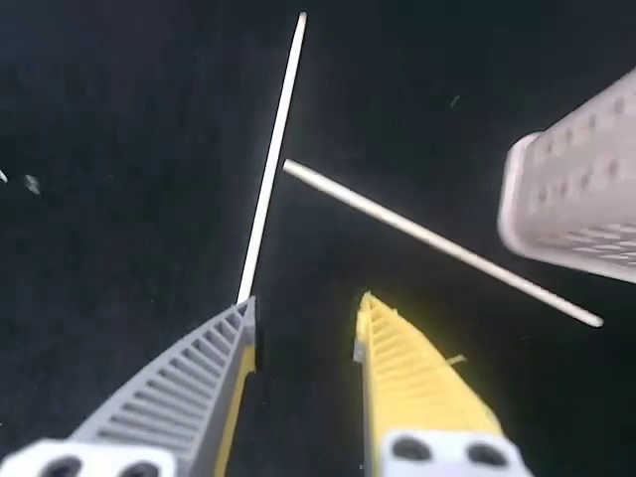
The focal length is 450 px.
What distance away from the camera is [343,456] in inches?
8.99

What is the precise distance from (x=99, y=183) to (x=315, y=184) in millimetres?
114

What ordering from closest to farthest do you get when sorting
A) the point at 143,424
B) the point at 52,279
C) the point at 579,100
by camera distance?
1. the point at 143,424
2. the point at 52,279
3. the point at 579,100

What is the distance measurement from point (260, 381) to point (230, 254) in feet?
0.218

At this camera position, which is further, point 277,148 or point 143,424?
point 277,148

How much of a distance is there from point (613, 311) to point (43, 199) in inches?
12.21

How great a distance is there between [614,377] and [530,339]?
0.165 feet

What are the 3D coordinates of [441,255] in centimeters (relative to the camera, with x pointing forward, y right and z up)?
(24.5, 7.3, -1.3)

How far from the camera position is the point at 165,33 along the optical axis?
25.5cm

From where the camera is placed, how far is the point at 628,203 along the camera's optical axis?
16.1 centimetres

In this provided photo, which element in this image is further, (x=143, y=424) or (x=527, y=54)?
(x=527, y=54)

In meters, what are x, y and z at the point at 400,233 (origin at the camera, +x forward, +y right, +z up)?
(0.245, 0.051, 0.000)

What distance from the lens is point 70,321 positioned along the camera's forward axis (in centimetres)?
22.8

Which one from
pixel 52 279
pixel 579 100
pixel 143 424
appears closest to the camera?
pixel 143 424

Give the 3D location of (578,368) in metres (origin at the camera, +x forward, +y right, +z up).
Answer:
(0.242, 0.145, -0.072)

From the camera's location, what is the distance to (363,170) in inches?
9.76

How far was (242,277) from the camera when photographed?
23.6 centimetres

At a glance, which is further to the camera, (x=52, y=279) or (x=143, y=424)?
(x=52, y=279)

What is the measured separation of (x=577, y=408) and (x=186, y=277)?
0.216 meters

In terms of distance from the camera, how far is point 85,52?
0.251 meters

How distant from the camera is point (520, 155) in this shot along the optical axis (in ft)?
0.828

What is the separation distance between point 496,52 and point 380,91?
0.242ft

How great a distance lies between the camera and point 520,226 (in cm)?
24.5
